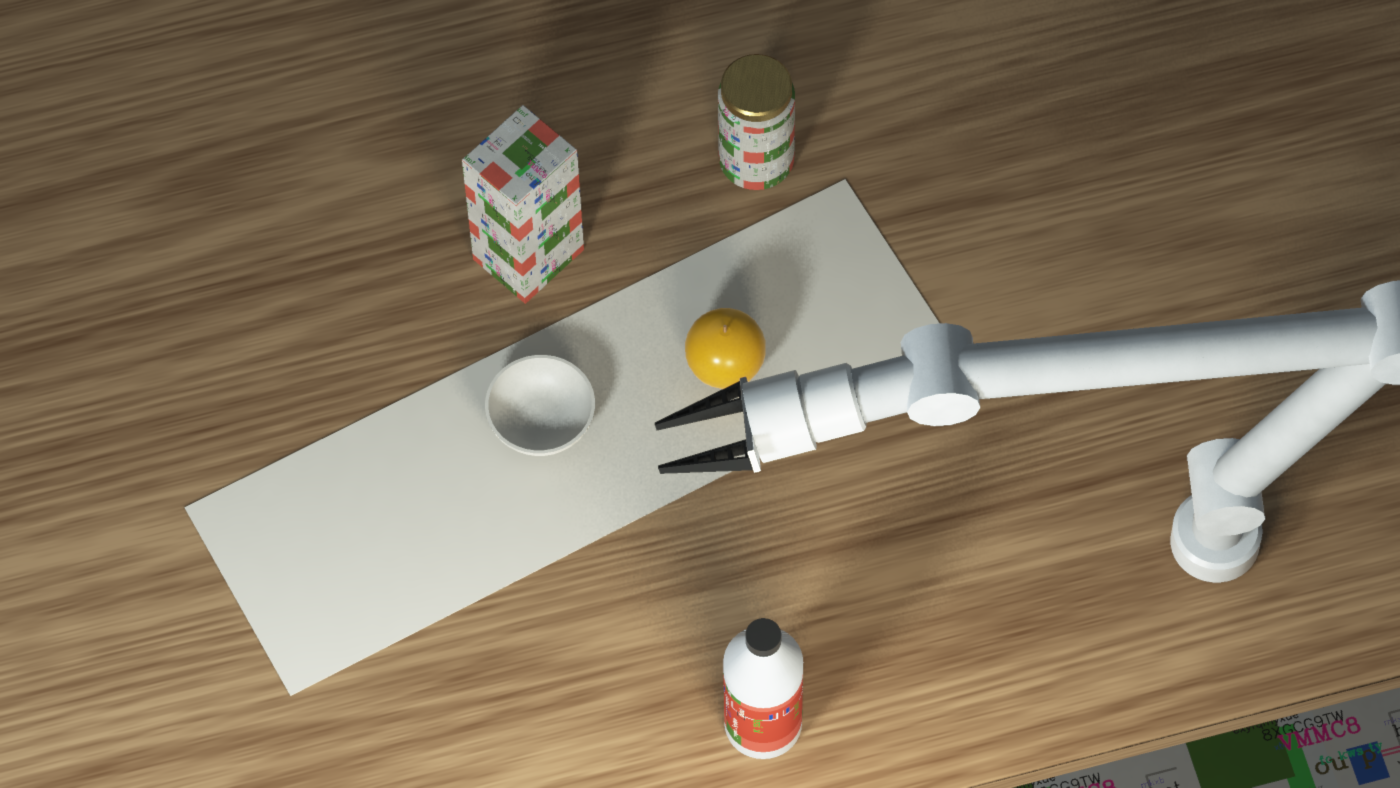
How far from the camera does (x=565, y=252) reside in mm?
4388

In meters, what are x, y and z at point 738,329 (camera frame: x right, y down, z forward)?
(0.034, -0.057, 4.306)

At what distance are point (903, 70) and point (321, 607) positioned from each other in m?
0.752

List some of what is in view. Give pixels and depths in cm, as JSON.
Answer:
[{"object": "bottle", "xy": [763, 690], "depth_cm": 407.1}, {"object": "box", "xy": [523, 203], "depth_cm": 423.8}]

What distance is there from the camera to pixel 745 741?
4.170 m

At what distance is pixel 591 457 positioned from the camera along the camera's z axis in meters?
4.324

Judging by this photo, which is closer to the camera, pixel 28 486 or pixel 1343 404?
pixel 1343 404

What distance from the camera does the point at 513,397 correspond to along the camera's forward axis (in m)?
4.344

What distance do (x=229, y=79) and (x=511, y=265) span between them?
0.356 metres

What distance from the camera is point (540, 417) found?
14.232 ft

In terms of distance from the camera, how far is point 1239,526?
417.4cm

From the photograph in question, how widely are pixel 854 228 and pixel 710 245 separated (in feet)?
0.434

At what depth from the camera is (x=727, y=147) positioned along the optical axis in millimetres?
4392

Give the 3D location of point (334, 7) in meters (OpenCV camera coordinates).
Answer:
(-0.342, -0.361, 4.537)

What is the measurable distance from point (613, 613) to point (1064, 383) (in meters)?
0.513

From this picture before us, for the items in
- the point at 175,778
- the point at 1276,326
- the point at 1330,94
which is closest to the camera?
the point at 1276,326

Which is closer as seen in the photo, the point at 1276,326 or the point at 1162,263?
the point at 1276,326

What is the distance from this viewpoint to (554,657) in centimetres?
424.0
